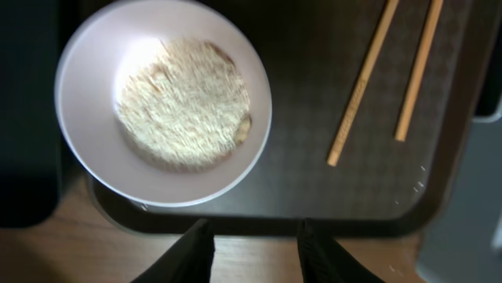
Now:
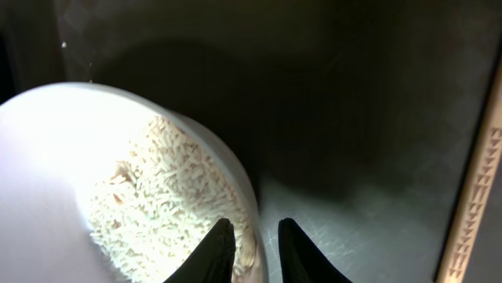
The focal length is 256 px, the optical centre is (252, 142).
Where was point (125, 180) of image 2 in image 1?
[163, 78]
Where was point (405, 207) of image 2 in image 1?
[321, 119]
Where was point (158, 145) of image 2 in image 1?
[194, 58]
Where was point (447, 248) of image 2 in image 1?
[336, 142]
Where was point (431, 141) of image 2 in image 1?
[337, 85]
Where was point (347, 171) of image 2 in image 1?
[296, 96]
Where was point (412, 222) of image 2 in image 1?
[323, 127]
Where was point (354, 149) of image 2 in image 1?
[302, 84]
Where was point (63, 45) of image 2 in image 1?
out of view
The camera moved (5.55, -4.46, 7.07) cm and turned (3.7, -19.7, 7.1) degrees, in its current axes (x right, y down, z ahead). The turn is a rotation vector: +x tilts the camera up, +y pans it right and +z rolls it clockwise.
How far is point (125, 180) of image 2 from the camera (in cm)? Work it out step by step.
Same point in image 1: (163, 78)
Lens distortion: small
Without the rotation = (163, 78) rotated by (-3.7, 19.7, -7.1) degrees = (249, 104)
Shift in x = 249 - 125 = 124 px
Pixels from centre = 249 - 252 = -3 px
Depth = (focal length * move right - pixels from centre * move ahead) / shift = (256 * 5.55 - (-3) * 7.07) / 124 = (1420.8 - (-21.21)) / 124 = 1442.01 / 124 = 11.6 cm
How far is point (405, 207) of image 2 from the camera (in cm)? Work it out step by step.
Same point in image 1: (321, 119)
Lens distortion: small
Without the rotation = (321, 119) rotated by (-3.7, 19.7, -7.1) degrees = (426, 117)
Shift in y = 117 - 207 = -90 px
Pixels from centre = 117 - 142 = -25 px
Depth = (focal length * move down - pixels from centre * move ahead) / shift = (256 * (-4.46) - (-25) * 7.07) / (-90) = (-1141.76 - (-176.75)) / (-90) = -965.01 / (-90) = 10.7 cm
